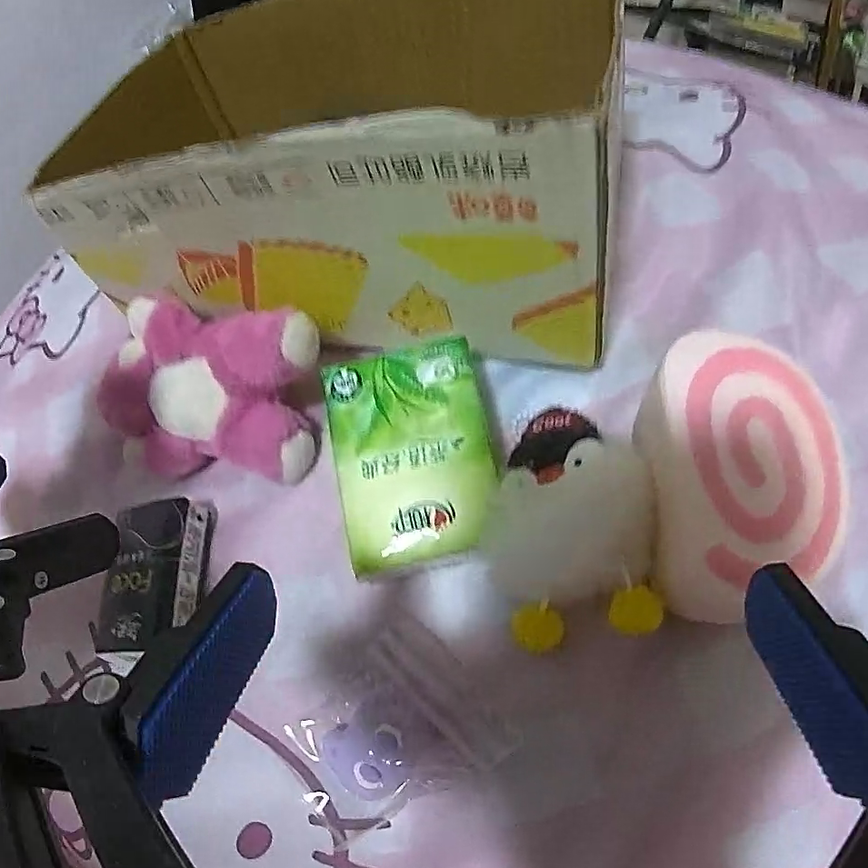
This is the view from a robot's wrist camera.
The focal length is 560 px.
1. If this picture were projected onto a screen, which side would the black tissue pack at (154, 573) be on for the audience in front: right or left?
left
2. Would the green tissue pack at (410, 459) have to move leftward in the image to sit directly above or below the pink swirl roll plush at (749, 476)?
no
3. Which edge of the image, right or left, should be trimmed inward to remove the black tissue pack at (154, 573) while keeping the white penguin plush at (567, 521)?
left
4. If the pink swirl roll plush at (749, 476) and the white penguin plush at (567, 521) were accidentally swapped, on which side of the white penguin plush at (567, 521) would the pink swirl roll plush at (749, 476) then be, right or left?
left
